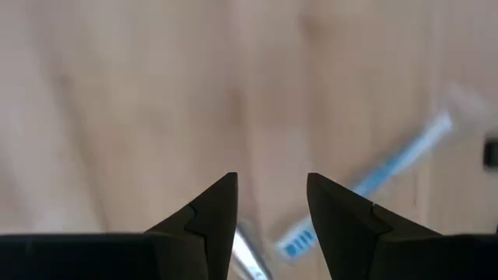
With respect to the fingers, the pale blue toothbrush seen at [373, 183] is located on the right.
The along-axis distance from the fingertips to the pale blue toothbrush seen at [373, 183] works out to 8.0 cm.
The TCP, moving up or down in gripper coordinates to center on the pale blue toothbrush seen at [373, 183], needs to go 4.3 cm down.
